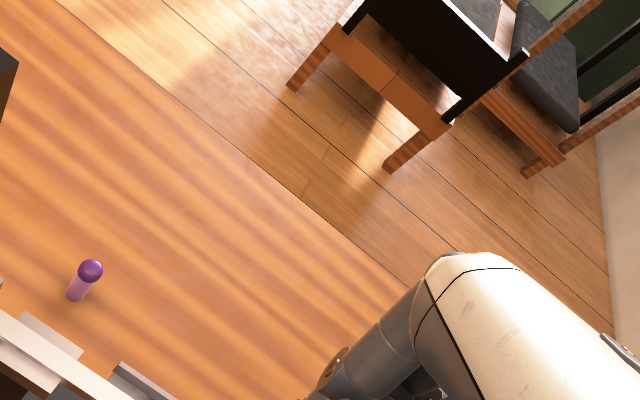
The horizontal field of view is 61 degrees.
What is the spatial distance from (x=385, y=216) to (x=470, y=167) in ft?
3.086

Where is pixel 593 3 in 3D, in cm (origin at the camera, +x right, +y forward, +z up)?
(138.6, 277.2, 99.6)

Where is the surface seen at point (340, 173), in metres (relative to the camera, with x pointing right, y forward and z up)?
(0.091, 2.426, 0.118)

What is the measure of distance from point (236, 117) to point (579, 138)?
2125mm

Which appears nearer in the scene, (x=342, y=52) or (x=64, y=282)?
(x=64, y=282)

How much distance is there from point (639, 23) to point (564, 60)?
1.955ft

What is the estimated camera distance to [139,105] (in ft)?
2.850

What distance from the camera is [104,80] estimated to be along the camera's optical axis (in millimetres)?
854

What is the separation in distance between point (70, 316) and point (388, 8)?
5.882 feet

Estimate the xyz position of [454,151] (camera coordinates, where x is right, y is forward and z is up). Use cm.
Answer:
(77.2, 314.0, 27.8)

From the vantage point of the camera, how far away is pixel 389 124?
2.879 m

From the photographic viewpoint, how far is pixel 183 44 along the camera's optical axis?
7.415ft

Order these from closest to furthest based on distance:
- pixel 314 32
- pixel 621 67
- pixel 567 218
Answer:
1. pixel 314 32
2. pixel 567 218
3. pixel 621 67

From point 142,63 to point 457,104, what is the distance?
125.9 cm

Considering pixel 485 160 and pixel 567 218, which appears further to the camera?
pixel 567 218

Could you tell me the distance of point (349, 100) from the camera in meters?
2.773

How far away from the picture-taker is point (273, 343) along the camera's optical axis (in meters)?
0.786

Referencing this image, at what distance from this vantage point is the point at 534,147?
3.332m

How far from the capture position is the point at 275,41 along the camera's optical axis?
2660mm

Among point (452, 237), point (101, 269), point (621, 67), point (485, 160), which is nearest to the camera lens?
point (101, 269)

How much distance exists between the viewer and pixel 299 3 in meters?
2.981

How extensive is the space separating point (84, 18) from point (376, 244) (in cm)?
143.4

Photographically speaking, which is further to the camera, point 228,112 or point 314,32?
point 314,32
